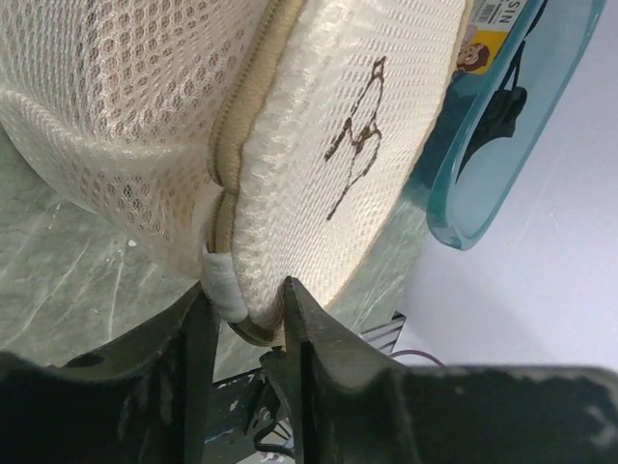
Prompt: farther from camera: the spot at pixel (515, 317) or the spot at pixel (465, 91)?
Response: the spot at pixel (515, 317)

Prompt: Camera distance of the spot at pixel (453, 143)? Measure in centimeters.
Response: 36 centimeters

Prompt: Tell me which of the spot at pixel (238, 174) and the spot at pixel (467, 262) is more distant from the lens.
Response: the spot at pixel (467, 262)

